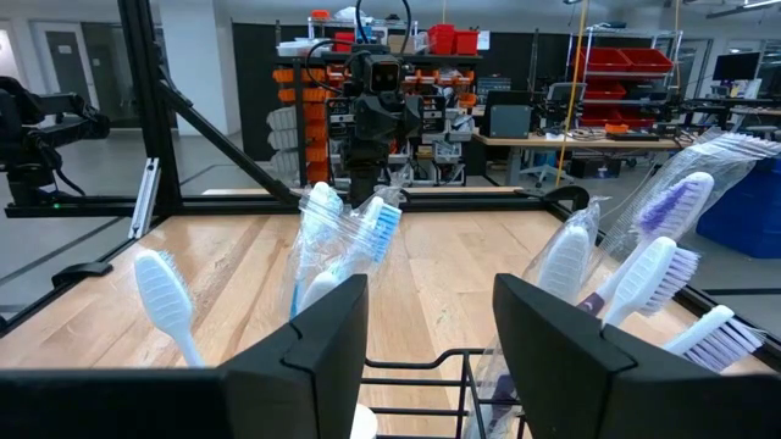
**Question:** How far is it, along the gripper's heading, from the fingertips to the brush seen at x=663, y=268, in inches? Reply in plain English.
**Answer:** Roughly 1.2 in ahead of the tips.

**Question:** how much to nudge the hand left or right for the brush seen at x=663, y=268
In inches, please. Reply in plain English.
**Answer:** Around 3.5 in to the right.

